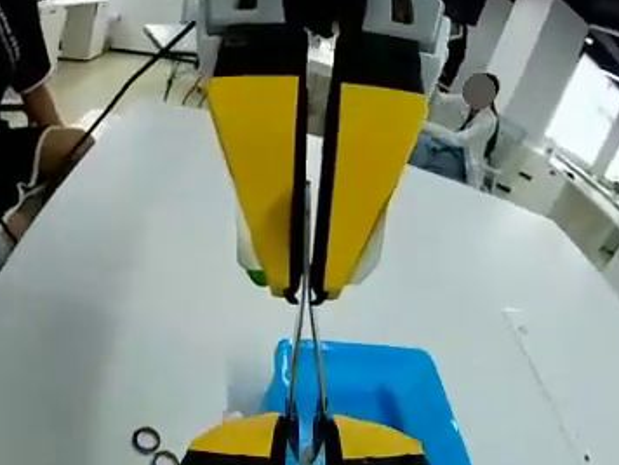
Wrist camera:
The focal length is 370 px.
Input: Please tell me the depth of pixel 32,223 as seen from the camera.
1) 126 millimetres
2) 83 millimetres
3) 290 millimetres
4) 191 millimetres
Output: 3
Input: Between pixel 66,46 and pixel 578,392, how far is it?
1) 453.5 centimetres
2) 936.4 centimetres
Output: 1
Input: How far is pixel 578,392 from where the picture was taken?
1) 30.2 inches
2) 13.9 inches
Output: 2
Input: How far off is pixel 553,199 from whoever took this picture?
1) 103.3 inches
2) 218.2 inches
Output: 1
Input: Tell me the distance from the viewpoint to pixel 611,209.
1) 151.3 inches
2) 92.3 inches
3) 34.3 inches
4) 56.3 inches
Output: 2
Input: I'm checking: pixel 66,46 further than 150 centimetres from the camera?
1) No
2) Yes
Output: 2
